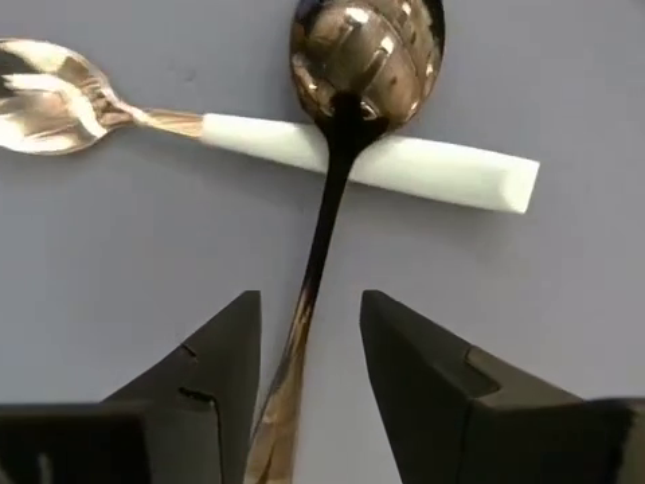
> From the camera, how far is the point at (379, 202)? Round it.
roughly 14 centimeters
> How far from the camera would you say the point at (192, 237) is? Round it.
roughly 14 centimeters
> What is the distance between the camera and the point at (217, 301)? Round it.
roughly 14 centimeters
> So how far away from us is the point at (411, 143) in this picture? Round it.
roughly 13 centimeters
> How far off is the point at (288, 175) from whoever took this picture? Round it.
roughly 13 centimeters
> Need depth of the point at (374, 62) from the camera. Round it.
roughly 11 centimeters
